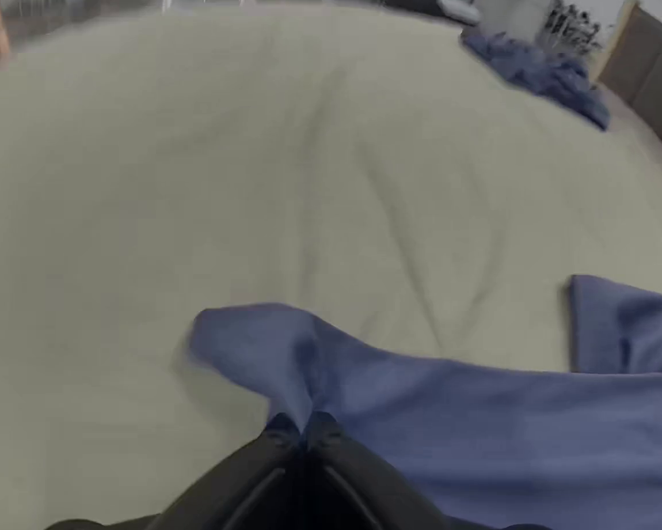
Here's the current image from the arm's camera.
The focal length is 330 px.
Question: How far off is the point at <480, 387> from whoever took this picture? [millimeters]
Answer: 147

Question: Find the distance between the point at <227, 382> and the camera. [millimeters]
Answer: 129

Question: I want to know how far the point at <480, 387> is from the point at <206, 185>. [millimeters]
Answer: 188

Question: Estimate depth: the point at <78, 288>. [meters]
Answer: 0.131

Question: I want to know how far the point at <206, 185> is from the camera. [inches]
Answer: 7.1

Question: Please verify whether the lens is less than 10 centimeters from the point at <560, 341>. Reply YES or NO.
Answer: NO

